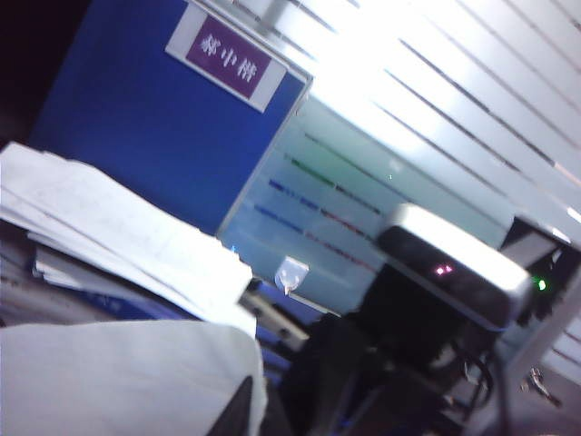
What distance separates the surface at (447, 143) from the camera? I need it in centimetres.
Somewhere near 88 cm.

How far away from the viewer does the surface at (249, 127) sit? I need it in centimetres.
Close to 71 cm.

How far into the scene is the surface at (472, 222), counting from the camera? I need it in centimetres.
Roughly 96 cm.

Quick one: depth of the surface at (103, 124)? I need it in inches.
I'd estimate 26 in.

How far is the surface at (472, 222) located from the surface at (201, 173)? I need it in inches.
Close to 25 in.

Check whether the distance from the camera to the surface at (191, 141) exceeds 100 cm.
nope

